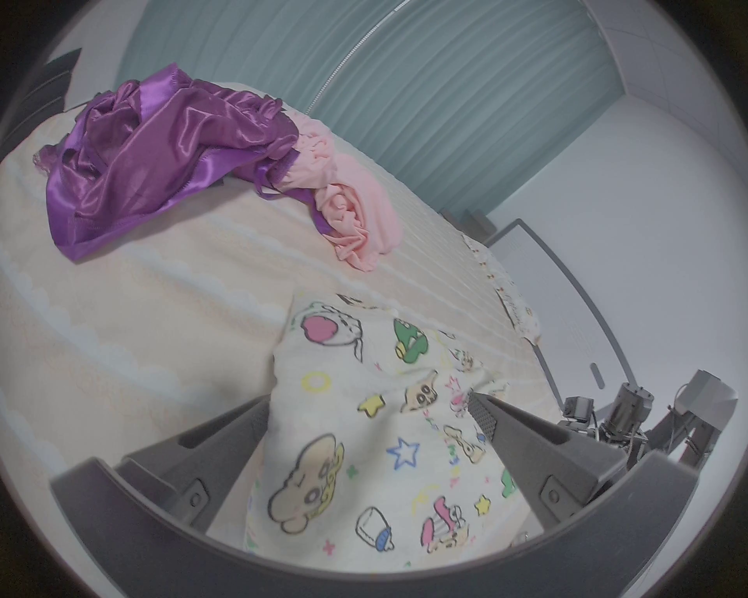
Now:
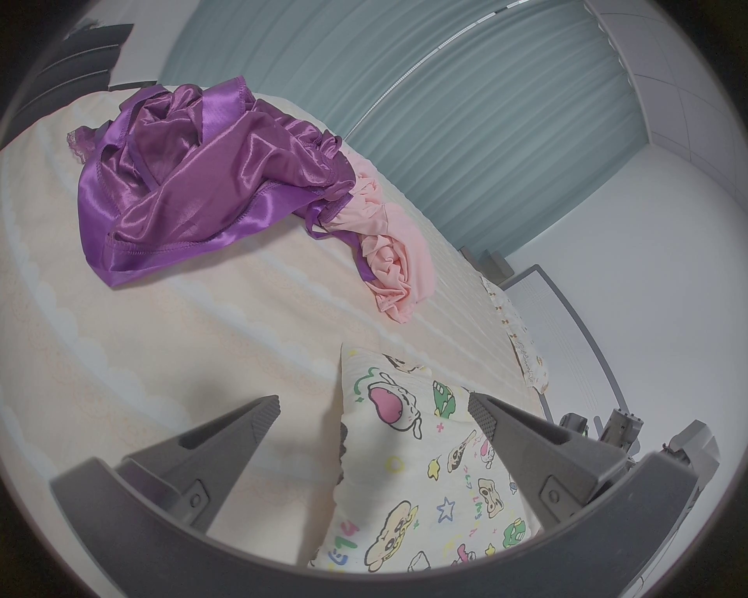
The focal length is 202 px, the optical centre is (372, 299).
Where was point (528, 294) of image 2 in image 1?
[513, 249]
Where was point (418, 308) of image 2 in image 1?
[387, 259]
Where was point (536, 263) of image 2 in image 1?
[518, 218]
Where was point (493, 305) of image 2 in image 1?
[477, 261]
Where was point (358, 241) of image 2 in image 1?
[312, 197]
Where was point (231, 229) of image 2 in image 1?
[177, 196]
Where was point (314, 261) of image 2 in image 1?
[265, 218]
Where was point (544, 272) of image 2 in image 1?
[526, 226]
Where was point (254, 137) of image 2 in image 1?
[189, 109]
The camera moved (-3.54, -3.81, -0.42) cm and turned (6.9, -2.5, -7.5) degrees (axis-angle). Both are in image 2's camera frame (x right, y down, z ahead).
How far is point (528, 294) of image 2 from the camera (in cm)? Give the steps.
In image 1: (513, 249)
Lens distortion: too large to triangulate
Depth by eye ≈ 132.7 cm
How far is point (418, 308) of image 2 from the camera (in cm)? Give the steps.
In image 1: (387, 259)
Lens distortion: small
With the camera's turn undone = (387, 259) rotated by (-6.9, 2.5, 7.5) degrees = (399, 286)
Shift in y = 286 - 308 = -22 px
Pixels from centre = 286 - 299 = -13 px
Depth = (focal length × move down - pixels from centre × move ahead) / shift = (202 × (-3.81) - (-13) × (-0.42)) / (-22) = (-769.62 - 5.46) / (-22) = -775.08 / (-22) = 35.2 cm
